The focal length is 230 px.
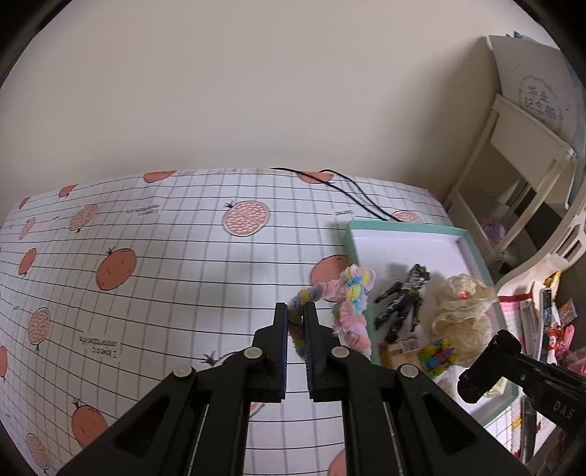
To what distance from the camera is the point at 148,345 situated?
187 millimetres

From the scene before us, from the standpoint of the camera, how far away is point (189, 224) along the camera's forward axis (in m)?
0.290

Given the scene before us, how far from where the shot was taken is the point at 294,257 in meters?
0.274

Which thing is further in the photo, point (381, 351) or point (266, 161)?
point (266, 161)

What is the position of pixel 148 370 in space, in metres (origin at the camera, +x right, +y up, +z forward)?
(-0.145, -0.120, 0.171)

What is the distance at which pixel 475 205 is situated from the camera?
45.8cm

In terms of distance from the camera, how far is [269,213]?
317 mm

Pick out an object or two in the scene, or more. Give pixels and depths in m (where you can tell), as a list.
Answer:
- black cable [346, 190]
- teal-rimmed tray [476, 253]: 0.274 m
- fuzzy pastel chenille twist [348, 300]

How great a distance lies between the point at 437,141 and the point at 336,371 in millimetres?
494

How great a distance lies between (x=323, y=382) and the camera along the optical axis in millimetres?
68

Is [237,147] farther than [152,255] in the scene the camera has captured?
Yes

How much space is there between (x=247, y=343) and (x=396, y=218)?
290 mm

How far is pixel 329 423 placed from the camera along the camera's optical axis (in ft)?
0.537

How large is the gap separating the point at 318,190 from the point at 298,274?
16.4cm

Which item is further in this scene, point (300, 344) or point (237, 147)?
point (237, 147)

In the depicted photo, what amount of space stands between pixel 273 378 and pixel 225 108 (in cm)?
39.9

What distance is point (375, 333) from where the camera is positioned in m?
0.220

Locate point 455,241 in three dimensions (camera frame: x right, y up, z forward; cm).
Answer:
(27.9, 1.7, 31.1)
